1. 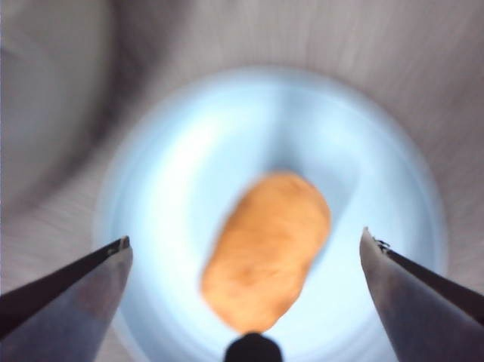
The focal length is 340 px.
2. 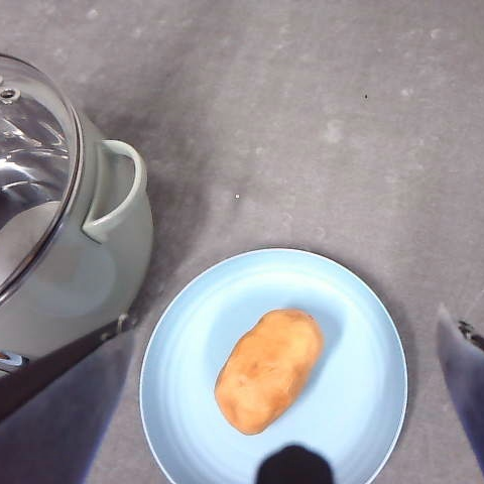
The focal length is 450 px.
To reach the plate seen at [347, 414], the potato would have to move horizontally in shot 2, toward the right.
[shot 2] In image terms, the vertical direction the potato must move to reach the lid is up.
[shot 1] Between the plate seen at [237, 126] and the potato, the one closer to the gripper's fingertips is the potato.
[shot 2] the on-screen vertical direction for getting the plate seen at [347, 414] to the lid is up
